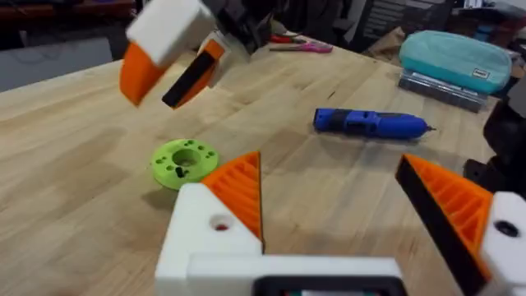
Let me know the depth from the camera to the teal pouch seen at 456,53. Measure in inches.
27.7 in.
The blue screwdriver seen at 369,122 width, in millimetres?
48 mm.
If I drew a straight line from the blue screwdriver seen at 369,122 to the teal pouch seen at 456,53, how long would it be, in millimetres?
374 mm.
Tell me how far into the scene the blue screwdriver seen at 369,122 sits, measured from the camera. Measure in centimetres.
51.9 cm.
